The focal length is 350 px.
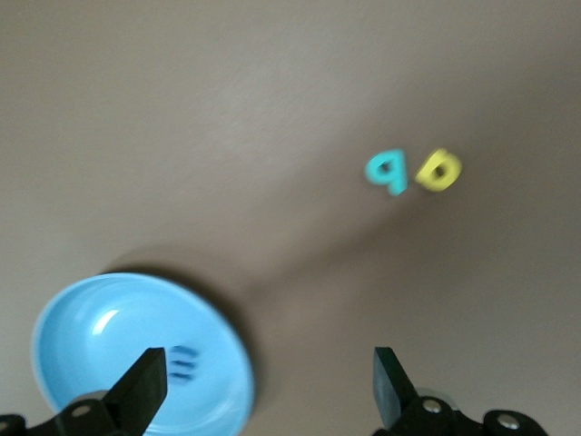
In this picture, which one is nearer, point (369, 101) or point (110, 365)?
point (369, 101)

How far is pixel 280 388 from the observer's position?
0.325 m

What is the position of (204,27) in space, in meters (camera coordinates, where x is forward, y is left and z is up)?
(0.253, 0.064, 0.141)

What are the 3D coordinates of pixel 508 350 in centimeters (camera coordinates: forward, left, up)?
(29.3, -18.1, -10.8)

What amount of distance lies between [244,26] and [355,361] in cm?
28.5

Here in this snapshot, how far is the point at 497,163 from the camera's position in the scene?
0.256m

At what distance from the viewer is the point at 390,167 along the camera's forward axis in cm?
26.1

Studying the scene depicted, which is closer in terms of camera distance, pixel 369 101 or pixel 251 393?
pixel 369 101

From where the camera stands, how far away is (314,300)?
11.76 inches

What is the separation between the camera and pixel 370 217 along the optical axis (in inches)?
10.86

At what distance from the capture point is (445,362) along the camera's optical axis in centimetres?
30.1

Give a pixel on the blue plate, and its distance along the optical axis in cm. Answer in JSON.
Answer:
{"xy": [91, 336], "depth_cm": 32.5}

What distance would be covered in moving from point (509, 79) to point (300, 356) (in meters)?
0.271

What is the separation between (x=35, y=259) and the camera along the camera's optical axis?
317 millimetres

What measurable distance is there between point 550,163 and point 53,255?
0.414m

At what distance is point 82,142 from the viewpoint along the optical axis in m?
0.284

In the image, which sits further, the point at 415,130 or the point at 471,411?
the point at 471,411
